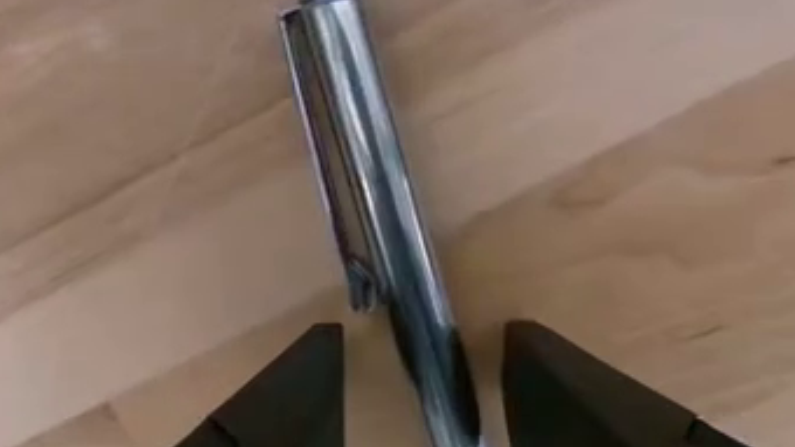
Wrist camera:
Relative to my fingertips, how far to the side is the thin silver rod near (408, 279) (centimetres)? 0.3 centimetres left or so.
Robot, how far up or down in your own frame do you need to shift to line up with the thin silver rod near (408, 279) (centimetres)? Approximately 1.6 centimetres up.
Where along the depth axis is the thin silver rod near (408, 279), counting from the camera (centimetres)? Estimated at 9.7 centimetres.
